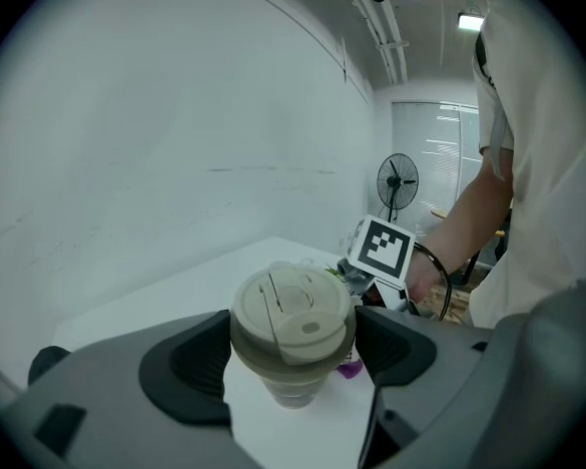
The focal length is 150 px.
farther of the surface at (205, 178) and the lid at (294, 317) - The surface at (205, 178).
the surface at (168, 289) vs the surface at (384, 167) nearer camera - The surface at (168, 289).
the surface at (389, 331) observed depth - 7 cm.
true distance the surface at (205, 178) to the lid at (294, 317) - 54 cm.
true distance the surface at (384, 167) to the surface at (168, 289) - 238 cm.
